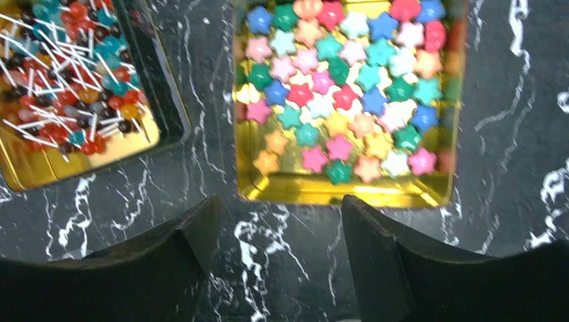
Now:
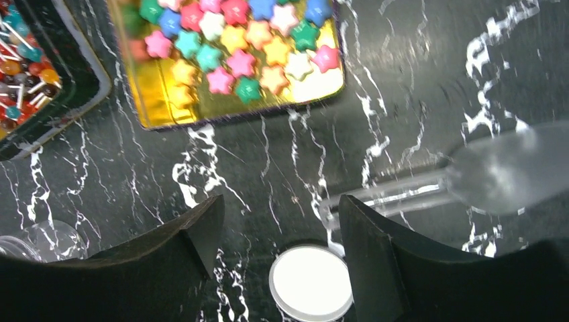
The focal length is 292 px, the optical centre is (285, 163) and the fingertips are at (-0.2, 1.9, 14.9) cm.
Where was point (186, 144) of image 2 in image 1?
[257, 205]
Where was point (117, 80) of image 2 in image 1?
[198, 128]
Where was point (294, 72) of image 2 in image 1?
[390, 168]
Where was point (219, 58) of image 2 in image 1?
[318, 137]
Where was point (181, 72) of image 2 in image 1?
[275, 142]
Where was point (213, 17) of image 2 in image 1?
[322, 100]
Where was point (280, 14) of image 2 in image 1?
[389, 114]
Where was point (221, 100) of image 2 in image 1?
[308, 176]
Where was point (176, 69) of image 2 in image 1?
[270, 138]
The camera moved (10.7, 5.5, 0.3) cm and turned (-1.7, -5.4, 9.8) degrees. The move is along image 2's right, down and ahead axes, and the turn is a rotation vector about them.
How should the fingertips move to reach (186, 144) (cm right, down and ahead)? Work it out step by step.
Same point in image 1: (257, 205)
Lens distortion: small
With the camera's turn undone = (257, 205) rotated by (1.7, 5.4, -9.8) degrees = (291, 198)
Shift in x = 291 - 186 = 105 px
Pixels from centre = 291 - 285 = 6 px
Depth = (focal length × move right - pixels from centre × move ahead) / shift = (292 × 10.7 - 6 × 0.3) / 105 = (3124.4 - 1.8) / 105 = 3122.6 / 105 = 29.7 cm
Right of the camera = (x - centre x) × depth / focal length = (186 - 285) × 29.7 / 292 = -10.1 cm
Down from the camera = (y - centre y) × depth / focal length = (144 - 163) × 29.7 / 292 = -1.9 cm
Offset = (right, down, depth) - fingertips = (-10.1, -1.9, 29.7) - (-0.2, 1.9, 14.9) = (-9.9, -3.8, 14.8) cm
Would closing now pinch that exact spot? no
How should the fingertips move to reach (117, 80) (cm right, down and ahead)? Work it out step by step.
Same point in image 1: (198, 128)
Lens distortion: small
With the camera's turn undone = (198, 128) rotated by (1.7, 5.4, -9.8) degrees = (222, 133)
Shift in x = 222 - 117 = 105 px
Pixels from centre = 222 - 285 = -63 px
Depth = (focal length × move right - pixels from centre × move ahead) / shift = (292 × 10.7 - (-63) × 0.3) / 105 = (3124.4 - (-18.9)) / 105 = 3143.3 / 105 = 29.9 cm
Right of the camera ≈ -17.4 cm
Down from the camera ≈ -8.7 cm
Offset = (right, down, depth) - fingertips = (-17.4, -8.7, 29.9) - (-0.2, 1.9, 14.9) = (-17.2, -10.6, 15.0) cm
Would closing now pinch that exact spot? no
